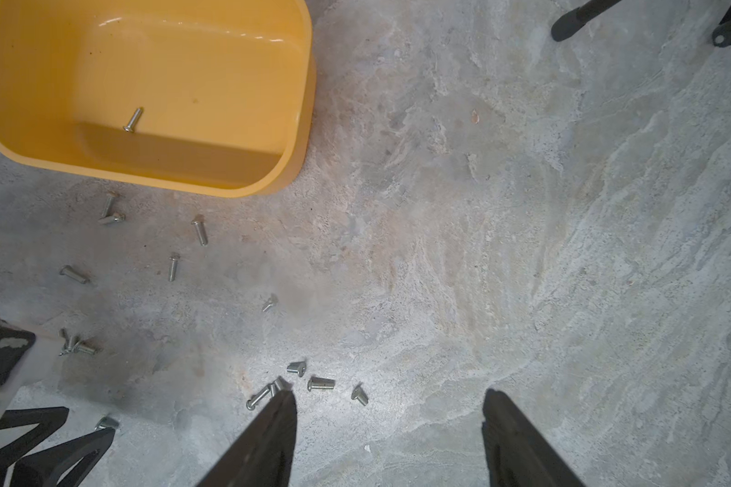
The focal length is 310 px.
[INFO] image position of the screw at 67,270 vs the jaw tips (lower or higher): higher
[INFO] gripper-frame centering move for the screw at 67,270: left: 12 inches; down: 3 inches
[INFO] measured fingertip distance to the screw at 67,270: 15 inches
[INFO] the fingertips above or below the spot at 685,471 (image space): above
